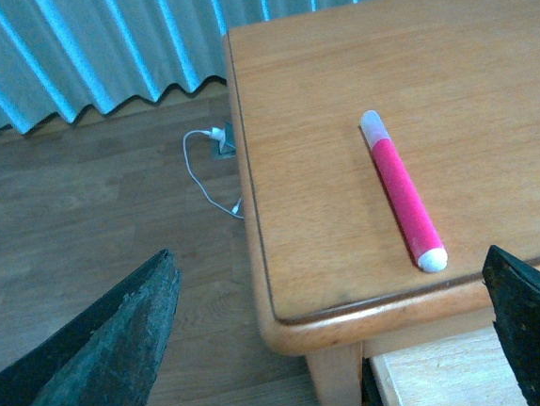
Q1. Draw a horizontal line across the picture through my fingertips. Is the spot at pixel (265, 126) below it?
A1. No.

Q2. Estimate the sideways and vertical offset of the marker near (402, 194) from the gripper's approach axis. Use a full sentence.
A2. In the gripper's frame, pointing the fingers straight at the marker near (402, 194) calls for a shift of 0.056m to the right and 0.046m down.

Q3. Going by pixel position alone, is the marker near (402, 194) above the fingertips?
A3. Yes.

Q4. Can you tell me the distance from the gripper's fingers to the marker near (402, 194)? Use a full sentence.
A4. From the fingertips, the distance to the marker near (402, 194) comes to 0.132m.

